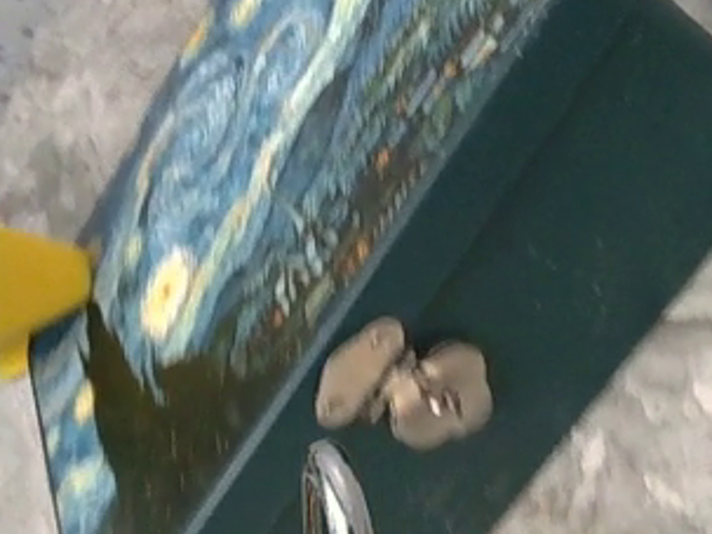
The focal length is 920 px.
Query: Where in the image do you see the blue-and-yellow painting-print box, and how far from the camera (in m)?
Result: (323,125), 0.184 m
